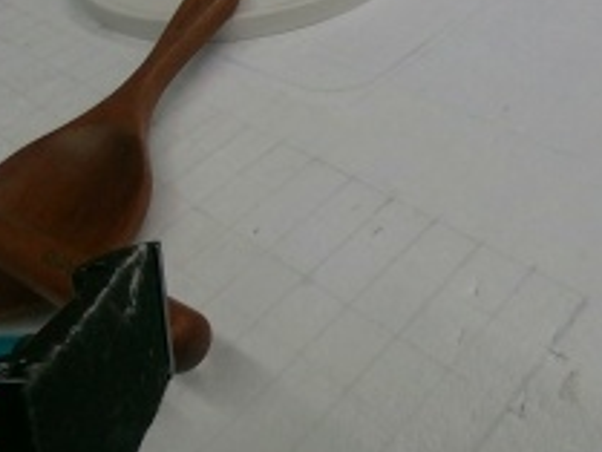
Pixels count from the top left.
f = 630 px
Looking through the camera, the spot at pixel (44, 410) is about 3 inches away.
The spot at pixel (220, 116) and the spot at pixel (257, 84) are 1 inch apart.
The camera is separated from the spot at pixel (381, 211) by 9 inches.
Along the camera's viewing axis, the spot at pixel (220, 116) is 11 inches out.
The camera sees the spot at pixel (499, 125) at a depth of 10 inches.
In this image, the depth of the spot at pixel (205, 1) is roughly 12 inches.
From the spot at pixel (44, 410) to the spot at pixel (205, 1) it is 11 inches.
